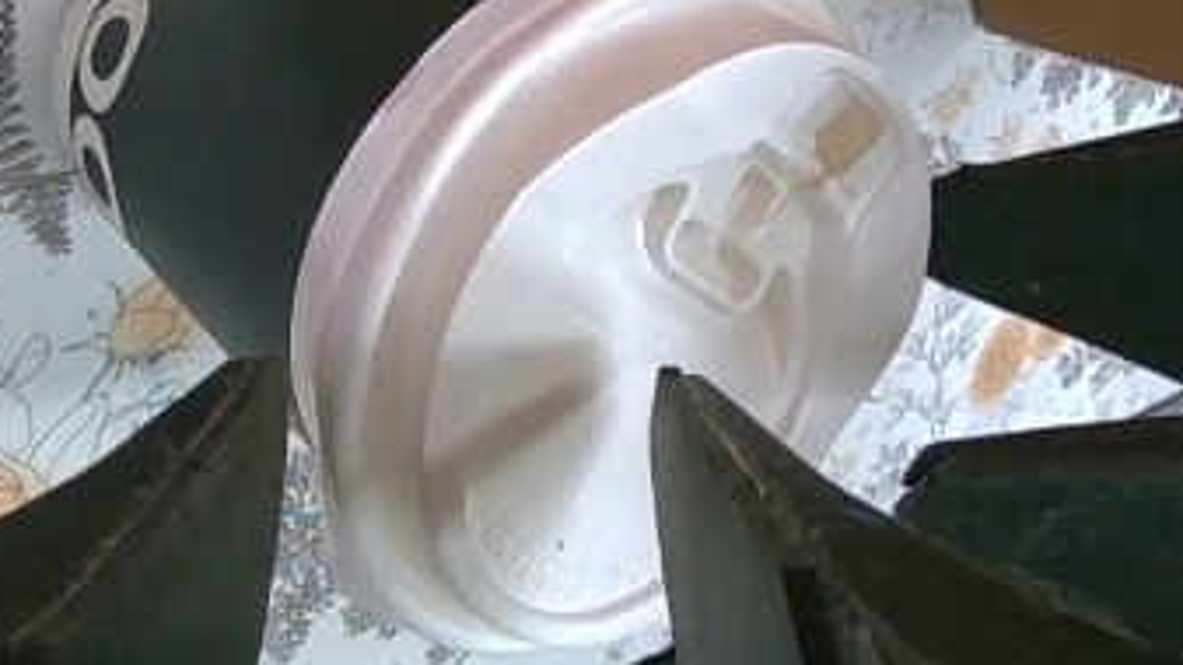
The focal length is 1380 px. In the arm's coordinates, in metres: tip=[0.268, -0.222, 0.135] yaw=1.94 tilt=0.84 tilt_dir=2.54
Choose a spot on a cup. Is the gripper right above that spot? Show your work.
Cup: at (481, 176)
Going straight down, the gripper lands at: (467, 399)
Offset right in the picture: about 0.000 m
Offset up in the picture: about 0.027 m
Picture right, in the arm's axes = (cos(yaw), sin(yaw)) = (cos(1.94), sin(1.94)) = (-0.361, 0.933)
Picture up, in the arm's axes = (-sin(yaw), cos(yaw)) = (-0.933, -0.361)
Move = offset right * picture right + offset up * picture up = 0.000 * (-0.361, 0.933) + 0.027 * (-0.933, -0.361) = (-0.025, -0.010) m
New position = tip + move = (0.268, -0.222) + (-0.025, -0.010) = (0.243, -0.232) m
Length of the move = sqrt((-0.025)^2 + (-0.010)^2) = 0.027 m
Lined up (within 0.02 m)? 0.027 >= 0.02, so no
